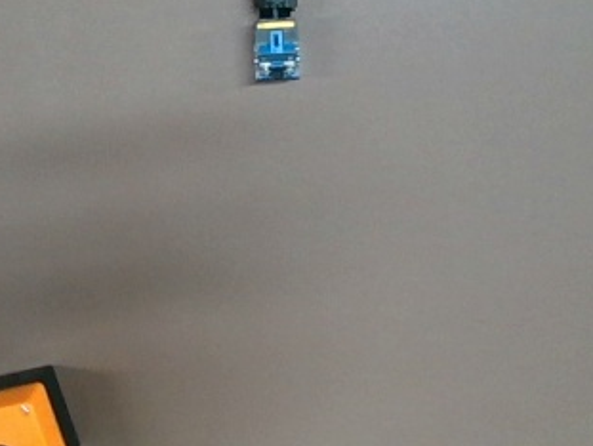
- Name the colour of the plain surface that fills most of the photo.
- Grey
- What distance separates the spot seen at (6, 441) from the camera (cm)? Answer in a sentence.
- The estimated depth of the spot seen at (6, 441) from the camera is 51.5 centimetres.
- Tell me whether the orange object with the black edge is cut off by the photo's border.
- Yes, it is
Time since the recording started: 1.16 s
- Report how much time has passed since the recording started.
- 1.16 s have passed since the recording started.
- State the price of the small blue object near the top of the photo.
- I can't tell its price from the photo.
- please estimate depth for pixel (351, 441)
Answer in cm. Answer in a sentence.
- The distance from the camera to pixel (351, 441) comes out to 59.6 centimetres.
